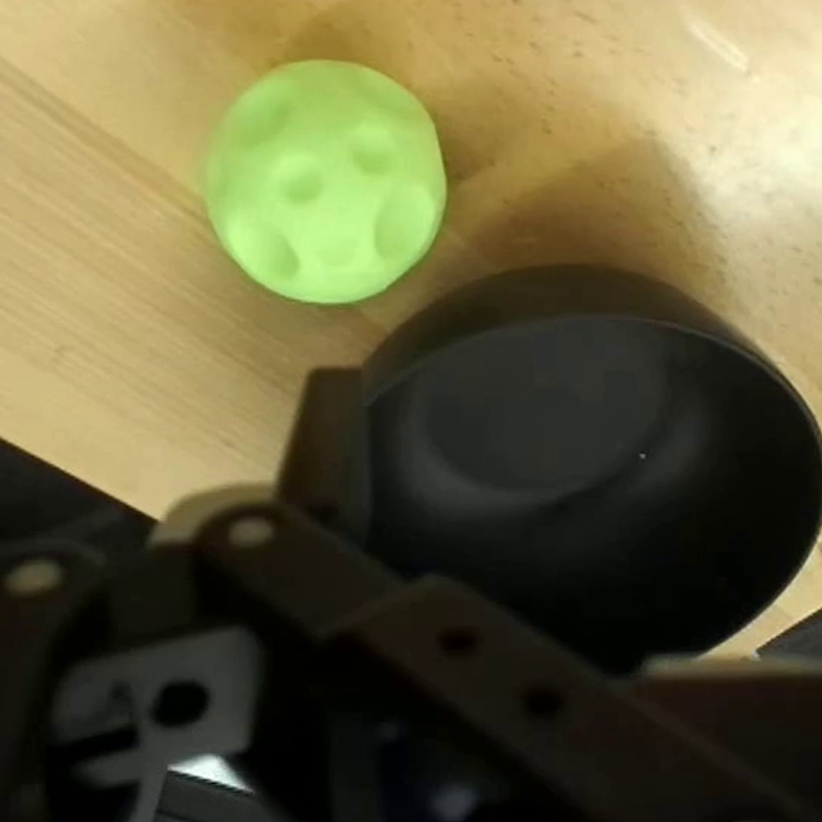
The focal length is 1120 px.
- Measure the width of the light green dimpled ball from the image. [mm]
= 63
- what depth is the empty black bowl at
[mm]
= 403
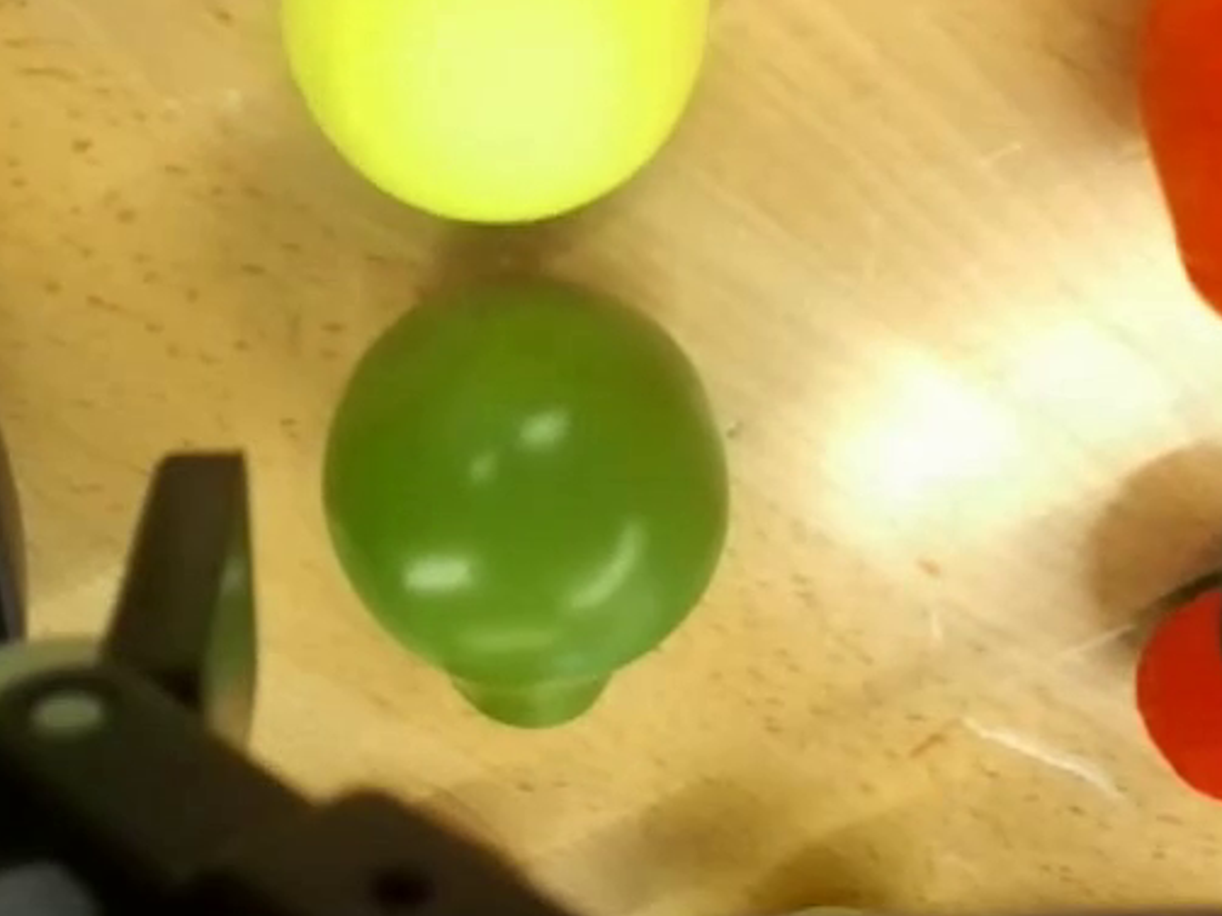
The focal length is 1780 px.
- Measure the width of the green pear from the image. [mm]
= 62
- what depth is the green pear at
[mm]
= 252
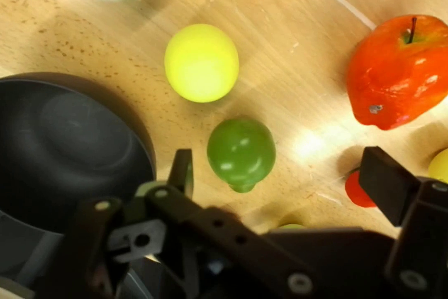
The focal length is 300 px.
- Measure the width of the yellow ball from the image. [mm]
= 54
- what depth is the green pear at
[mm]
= 254
